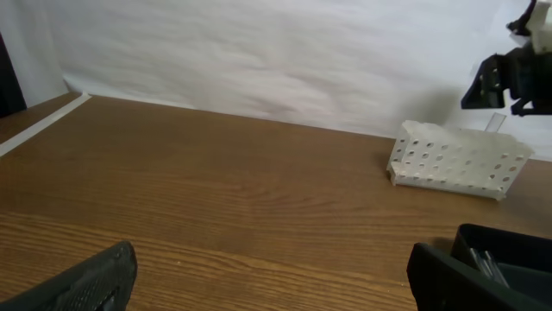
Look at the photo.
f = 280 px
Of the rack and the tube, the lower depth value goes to the rack.
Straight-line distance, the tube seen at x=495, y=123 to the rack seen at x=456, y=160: 217 mm.
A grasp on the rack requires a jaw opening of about 100 mm.
